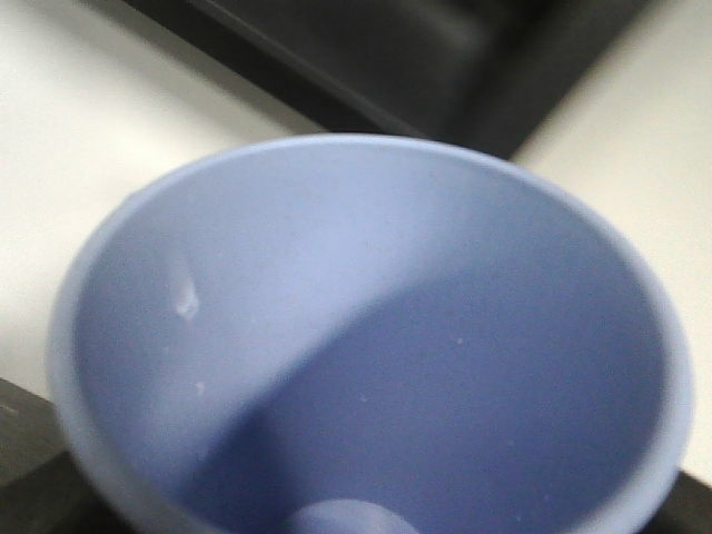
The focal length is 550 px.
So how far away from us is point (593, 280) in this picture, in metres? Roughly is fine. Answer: About 0.09 metres
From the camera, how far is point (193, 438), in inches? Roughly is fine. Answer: About 4 inches
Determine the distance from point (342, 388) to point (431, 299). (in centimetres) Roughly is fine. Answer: About 3 centimetres
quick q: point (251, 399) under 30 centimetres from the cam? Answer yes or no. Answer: Yes
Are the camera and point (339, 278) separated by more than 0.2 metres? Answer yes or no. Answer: No
